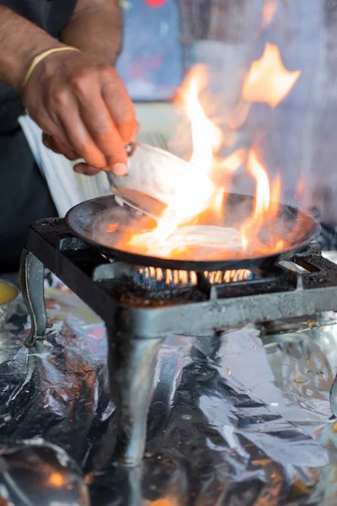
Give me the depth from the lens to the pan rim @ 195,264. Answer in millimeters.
817 millimeters
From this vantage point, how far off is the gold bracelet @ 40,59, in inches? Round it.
37 inches
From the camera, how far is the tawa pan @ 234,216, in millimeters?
1012 millimeters
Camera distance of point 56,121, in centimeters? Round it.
92 centimeters
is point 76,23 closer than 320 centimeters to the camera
yes
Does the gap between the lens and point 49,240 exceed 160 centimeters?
no
